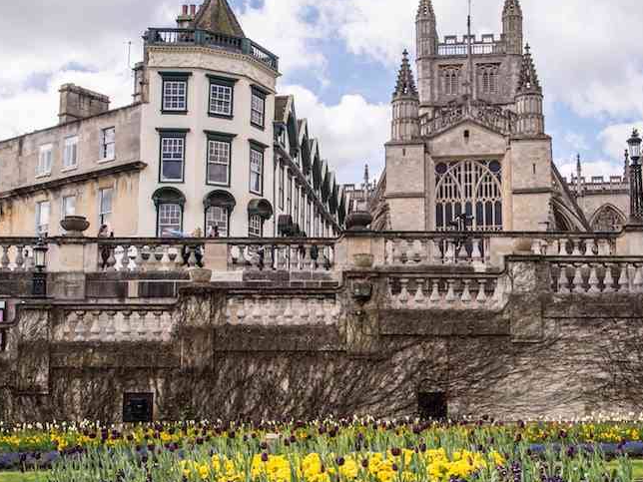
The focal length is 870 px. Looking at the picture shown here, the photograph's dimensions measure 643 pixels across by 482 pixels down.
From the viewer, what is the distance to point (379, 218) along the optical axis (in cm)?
6573

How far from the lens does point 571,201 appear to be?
71.4 metres

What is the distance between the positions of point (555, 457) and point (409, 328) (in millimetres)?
8498

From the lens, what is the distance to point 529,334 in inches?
681

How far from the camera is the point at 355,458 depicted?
8371 millimetres

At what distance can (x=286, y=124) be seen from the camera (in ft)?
175

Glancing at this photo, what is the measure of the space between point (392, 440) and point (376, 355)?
26.1ft

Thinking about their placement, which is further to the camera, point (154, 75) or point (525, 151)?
point (525, 151)

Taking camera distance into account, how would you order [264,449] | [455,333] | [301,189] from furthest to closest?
[301,189], [455,333], [264,449]

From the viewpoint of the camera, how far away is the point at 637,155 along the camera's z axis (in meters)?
18.8

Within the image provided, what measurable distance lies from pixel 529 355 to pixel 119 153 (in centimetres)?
3107

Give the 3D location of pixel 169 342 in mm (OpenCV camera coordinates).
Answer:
(-3070, 2065, 17629)

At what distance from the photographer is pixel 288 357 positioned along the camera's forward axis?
57.7ft

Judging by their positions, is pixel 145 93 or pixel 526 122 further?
pixel 526 122

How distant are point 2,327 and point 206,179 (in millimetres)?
26186

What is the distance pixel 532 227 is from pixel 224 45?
24.3 meters

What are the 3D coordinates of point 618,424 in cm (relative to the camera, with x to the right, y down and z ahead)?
(549, 339, 1565)

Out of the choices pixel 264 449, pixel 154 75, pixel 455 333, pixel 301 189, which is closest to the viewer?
pixel 264 449

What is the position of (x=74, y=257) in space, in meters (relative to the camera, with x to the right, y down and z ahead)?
(-5.60, 0.40, 20.03)

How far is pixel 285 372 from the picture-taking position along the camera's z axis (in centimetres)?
1755

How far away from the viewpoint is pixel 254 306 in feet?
58.3

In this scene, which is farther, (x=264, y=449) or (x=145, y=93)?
(x=145, y=93)

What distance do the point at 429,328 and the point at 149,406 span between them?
588 cm
